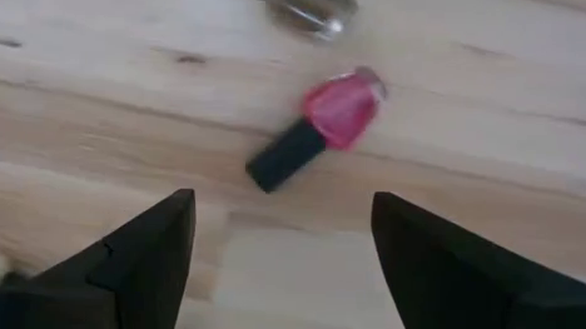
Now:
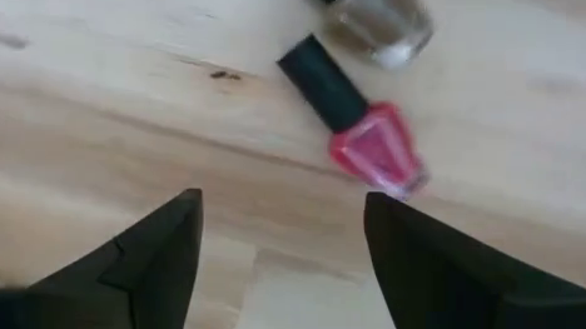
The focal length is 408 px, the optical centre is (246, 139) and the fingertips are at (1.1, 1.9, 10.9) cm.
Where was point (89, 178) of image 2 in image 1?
[84, 157]
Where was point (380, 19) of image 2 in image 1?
[311, 3]
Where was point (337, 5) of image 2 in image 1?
out of view
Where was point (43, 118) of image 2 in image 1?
[39, 106]
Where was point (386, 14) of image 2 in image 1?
out of view
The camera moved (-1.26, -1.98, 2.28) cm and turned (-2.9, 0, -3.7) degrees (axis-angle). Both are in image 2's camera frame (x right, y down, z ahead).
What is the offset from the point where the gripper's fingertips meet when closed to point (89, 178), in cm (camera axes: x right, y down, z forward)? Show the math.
Same point in image 1: (84, 157)
Lens distortion: small
Corrected for the turn = (84, 157) rotated by (2.9, 0, 3.7) degrees = (84, 126)
Shift in y = 126 - 178 = -52 px
Pixels from centre = 126 - 139 = -13 px
Depth = (focal length * move down - pixels from centre * move ahead) / shift = (408 * (-1.98) - (-13) * 2.28) / (-52) = (-807.84 - (-29.64)) / (-52) = -778.2 / (-52) = 15.0 cm
Right of the camera = (x - centre x) * depth / focal length = (89 - 246) * 15.0 / 408 = -5.8 cm
Down from the camera = (y - centre y) * depth / focal length = (178 - 139) * 15.0 / 408 = 1.4 cm
Offset = (right, down, depth) - fingertips = (-5.8, 1.4, 15.0) - (1.1, 1.9, 10.9) = (-6.9, -0.5, 4.1) cm
Is that point where the fingertips would close? no
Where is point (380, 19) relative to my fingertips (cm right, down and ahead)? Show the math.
Same point in image 1: (311, 3)
Lens distortion: small
Corrected for the turn = (311, 3) rotated by (2.9, 0, 3.7) degrees = (322, -16)
Shift in x = 322 - 380 = -58 px
Pixels from centre = 322 - 246 = 76 px
Depth = (focal length * move right - pixels from centre * move ahead) / shift = (408 * (-1.26) - 76 * 2.28) / (-58) = (-514.08 - 173.28) / (-58) = -687.36 / (-58) = 11.9 cm
Right of the camera = (x - centre x) * depth / focal length = (380 - 246) * 11.9 / 408 = 3.9 cm
Down from the camera = (y - centre y) * depth / focal length = (19 - 139) * 11.9 / 408 = -3.5 cm
Offset = (right, down, depth) - fingertips = (3.9, -3.5, 11.9) - (1.1, 1.9, 10.9) = (2.8, -5.4, 1.0) cm
Is that point where the fingertips would close? no
